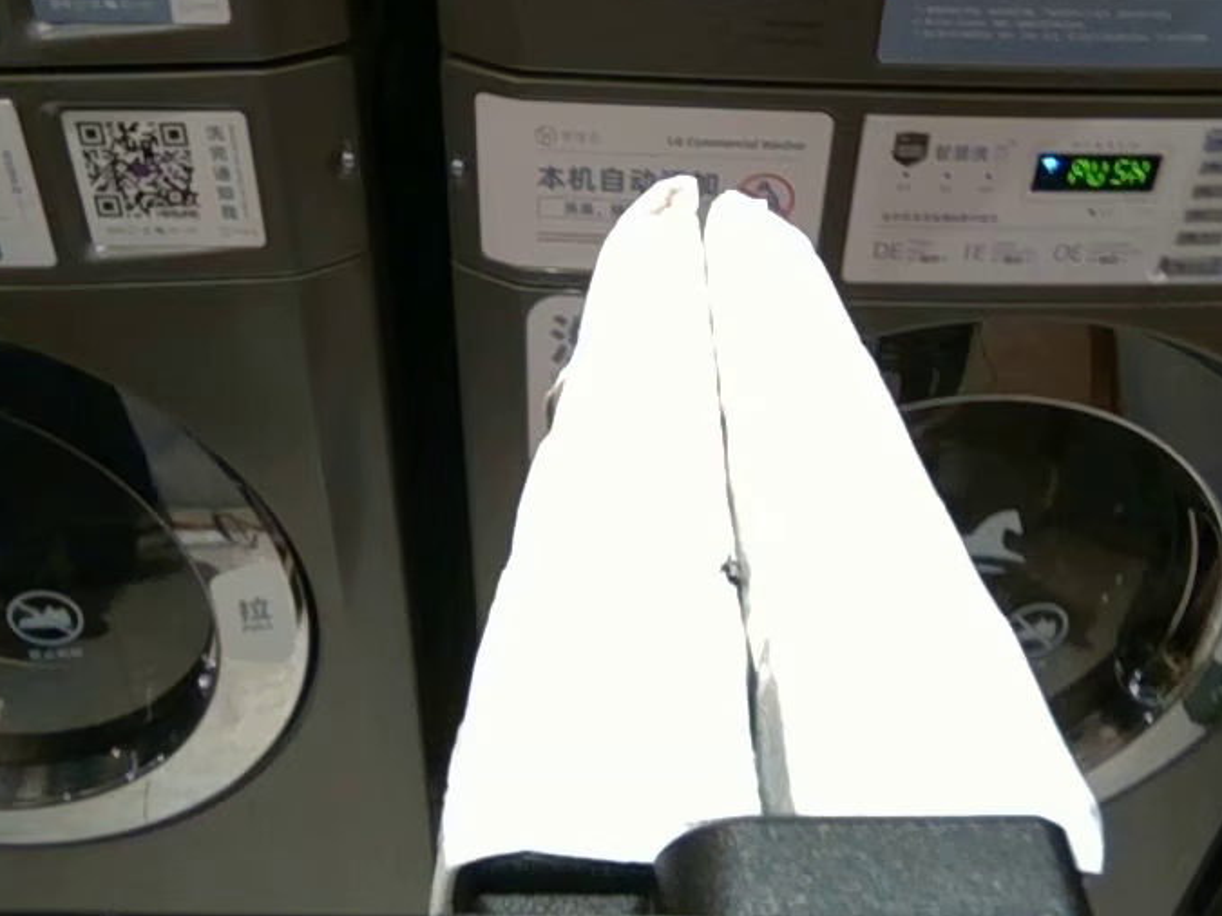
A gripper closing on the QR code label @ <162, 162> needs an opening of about 0.10 m.
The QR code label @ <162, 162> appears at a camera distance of 0.66 m.
